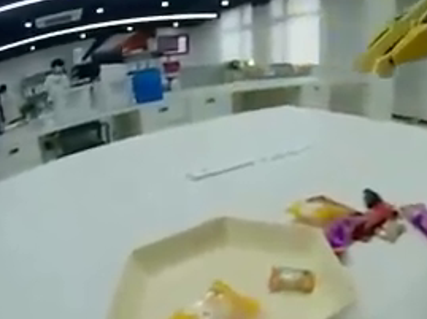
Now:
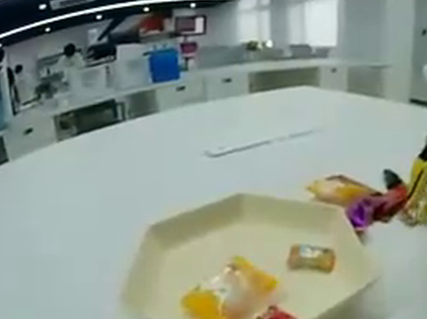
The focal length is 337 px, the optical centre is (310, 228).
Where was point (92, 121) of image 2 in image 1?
[77, 142]
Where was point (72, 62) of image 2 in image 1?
[57, 81]
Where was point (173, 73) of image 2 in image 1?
[156, 94]
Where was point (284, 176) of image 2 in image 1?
[266, 199]
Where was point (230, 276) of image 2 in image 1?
[213, 300]
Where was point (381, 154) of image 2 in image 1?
[362, 173]
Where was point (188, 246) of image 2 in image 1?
[170, 271]
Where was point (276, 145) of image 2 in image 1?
[258, 166]
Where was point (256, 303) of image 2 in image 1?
out of view
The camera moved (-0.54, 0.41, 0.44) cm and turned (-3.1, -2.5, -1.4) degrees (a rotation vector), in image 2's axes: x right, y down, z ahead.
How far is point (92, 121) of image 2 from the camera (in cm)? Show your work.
In image 1: (77, 142)
Lens distortion: too large to triangulate
Depth by eye: about 267.2 cm
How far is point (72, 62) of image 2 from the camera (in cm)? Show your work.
In image 1: (57, 81)
Lens distortion: too large to triangulate
Depth by eye: about 400.1 cm
